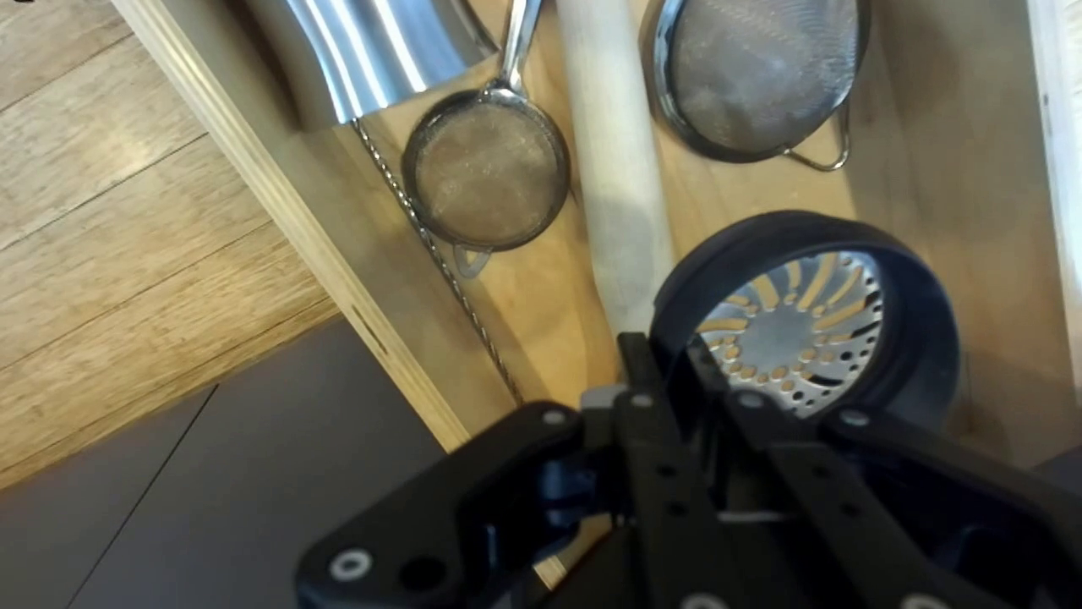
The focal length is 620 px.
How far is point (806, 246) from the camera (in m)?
0.15
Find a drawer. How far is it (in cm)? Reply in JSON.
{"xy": [964, 111], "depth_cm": 26.2}
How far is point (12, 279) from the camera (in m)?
0.88
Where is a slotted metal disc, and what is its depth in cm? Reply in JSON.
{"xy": [790, 332], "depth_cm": 17.9}
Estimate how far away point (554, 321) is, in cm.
33.0
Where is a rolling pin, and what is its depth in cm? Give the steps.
Position in the image: (629, 235)
Endpoints: (579, 169), (656, 157)
Size in pixels = sqrt((656 - 579)^2 + (169 - 157)^2) = 78 px
Real size ≈ 3.4 cm
Depth = focal length * real size / size in pixels = 620 * 3.4 / 78 = 27.0 cm
